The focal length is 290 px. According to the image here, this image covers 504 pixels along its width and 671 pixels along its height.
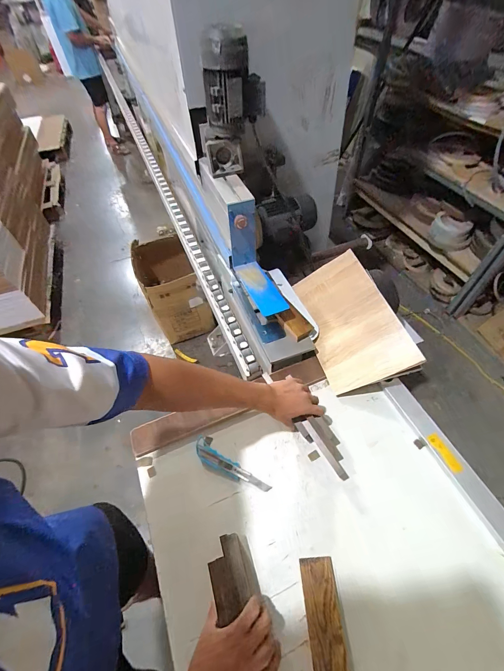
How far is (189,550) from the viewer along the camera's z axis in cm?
61.5

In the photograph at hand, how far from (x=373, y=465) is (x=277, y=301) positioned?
0.491 meters

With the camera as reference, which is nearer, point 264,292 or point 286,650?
point 286,650

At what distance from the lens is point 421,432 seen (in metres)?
0.709

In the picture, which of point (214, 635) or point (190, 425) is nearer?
point (214, 635)

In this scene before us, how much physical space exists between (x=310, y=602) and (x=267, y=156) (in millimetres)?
1100

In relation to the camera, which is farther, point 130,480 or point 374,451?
point 130,480

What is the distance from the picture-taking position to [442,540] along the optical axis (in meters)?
0.609

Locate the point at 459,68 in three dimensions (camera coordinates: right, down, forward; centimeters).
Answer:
(96.8, -124.6, 136.2)

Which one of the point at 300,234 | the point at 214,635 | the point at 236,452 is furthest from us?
the point at 300,234

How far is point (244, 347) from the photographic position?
2.683 ft

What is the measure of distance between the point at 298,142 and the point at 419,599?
1.336 meters

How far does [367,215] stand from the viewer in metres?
2.391

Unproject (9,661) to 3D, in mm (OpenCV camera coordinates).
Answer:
(-229, 309, 276)

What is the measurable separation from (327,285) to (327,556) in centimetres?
68.3

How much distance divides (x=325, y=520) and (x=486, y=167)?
6.393ft

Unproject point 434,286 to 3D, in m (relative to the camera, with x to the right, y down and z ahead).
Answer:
(1.295, -0.347, 2.074)

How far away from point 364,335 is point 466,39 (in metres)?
1.527

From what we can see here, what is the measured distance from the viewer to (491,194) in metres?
1.570

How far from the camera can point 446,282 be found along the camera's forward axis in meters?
1.992

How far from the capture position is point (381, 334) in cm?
75.8

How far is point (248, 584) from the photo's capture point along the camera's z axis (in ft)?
1.688

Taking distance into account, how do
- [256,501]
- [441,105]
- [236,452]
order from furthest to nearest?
[441,105] > [236,452] > [256,501]
